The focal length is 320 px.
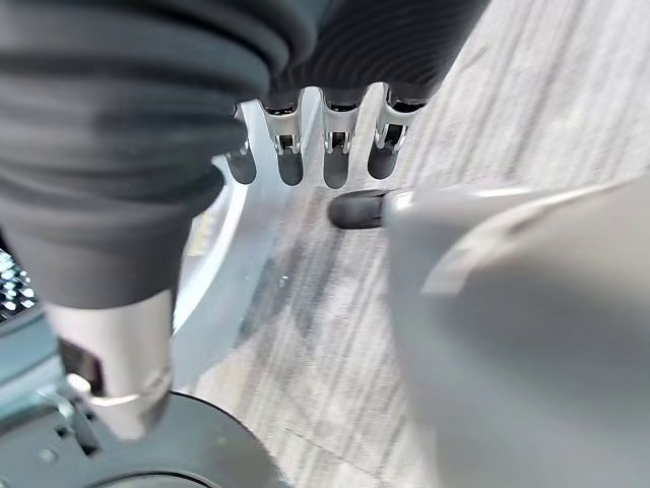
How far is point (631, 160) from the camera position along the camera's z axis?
0.467 m

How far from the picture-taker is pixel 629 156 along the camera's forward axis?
1.533ft

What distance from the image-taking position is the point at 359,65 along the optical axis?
0.238 feet

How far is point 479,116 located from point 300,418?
1.956ft

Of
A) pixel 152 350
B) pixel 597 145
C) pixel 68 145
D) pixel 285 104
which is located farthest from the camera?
pixel 597 145

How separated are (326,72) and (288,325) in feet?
1.784

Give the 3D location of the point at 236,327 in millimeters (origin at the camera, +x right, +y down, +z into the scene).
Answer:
(-136, 128, 596)

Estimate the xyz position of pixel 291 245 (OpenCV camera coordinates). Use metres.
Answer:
(-0.031, -0.025, 0.582)

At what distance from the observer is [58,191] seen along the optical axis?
0.043 m

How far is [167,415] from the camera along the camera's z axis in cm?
29.9

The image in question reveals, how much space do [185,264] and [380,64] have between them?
0.349 m

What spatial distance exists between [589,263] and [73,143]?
0.198 m

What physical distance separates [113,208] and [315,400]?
60.2 cm

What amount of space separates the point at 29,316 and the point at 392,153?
28.2 centimetres

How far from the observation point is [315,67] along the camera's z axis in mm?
71

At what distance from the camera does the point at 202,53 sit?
43 mm

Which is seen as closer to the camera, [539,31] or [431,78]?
[431,78]

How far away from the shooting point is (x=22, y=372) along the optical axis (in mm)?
234

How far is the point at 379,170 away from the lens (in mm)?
171

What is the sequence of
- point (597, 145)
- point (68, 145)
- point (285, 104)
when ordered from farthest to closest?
point (597, 145) → point (285, 104) → point (68, 145)

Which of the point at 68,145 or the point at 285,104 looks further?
the point at 285,104

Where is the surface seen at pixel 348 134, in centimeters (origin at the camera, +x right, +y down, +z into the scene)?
(1.8, -5.7, 14.6)

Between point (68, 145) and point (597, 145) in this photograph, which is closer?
point (68, 145)
